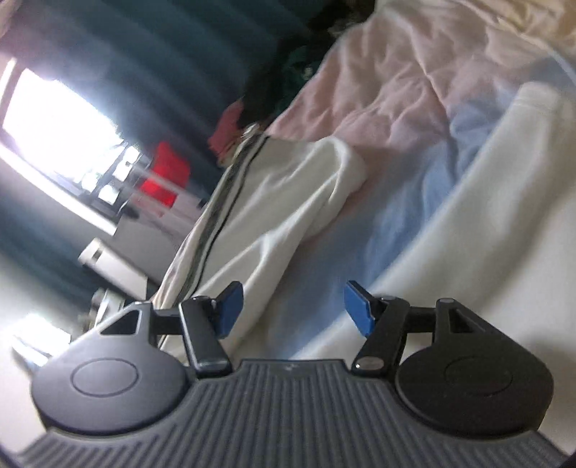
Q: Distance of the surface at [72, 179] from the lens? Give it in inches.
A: 53.7 inches
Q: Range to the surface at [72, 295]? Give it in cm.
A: 155.6 centimeters
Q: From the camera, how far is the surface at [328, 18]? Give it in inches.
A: 43.5 inches
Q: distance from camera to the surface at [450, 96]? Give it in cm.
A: 18.1 centimeters
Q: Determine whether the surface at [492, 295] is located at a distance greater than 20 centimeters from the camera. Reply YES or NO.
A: NO
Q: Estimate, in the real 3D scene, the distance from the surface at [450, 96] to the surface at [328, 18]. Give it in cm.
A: 136.6 centimeters
